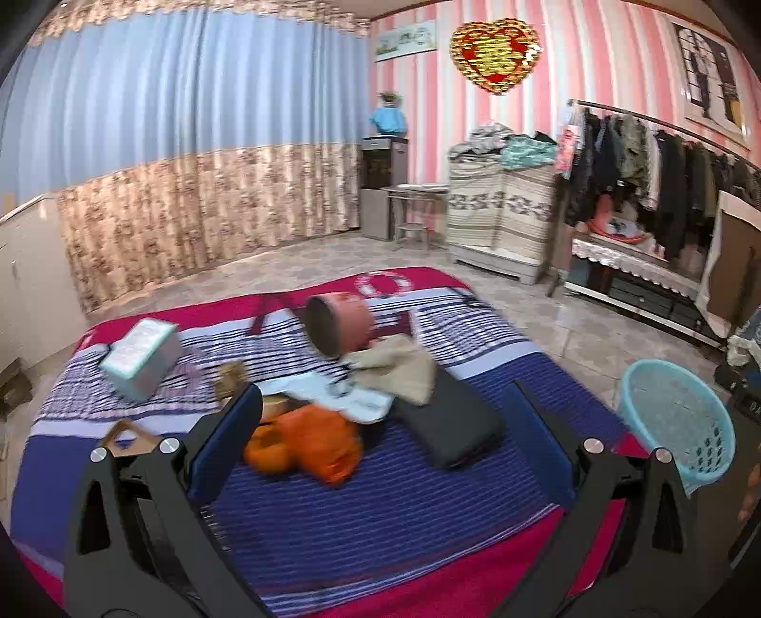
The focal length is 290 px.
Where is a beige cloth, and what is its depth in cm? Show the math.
Location: (397, 368)
Opposite edges: (357, 351), (434, 377)
Size in the image = √((434 - 357)² + (377 - 351)²) = 81 px
True size ≈ 8.1 cm
Depth = focal length × true size / size in the image = 290 × 8.1 / 81 = 29.0 cm
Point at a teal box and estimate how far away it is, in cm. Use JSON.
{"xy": [138, 361], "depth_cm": 24.8}
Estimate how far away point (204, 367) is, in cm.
31.3
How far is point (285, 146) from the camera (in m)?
2.226
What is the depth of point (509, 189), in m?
1.714
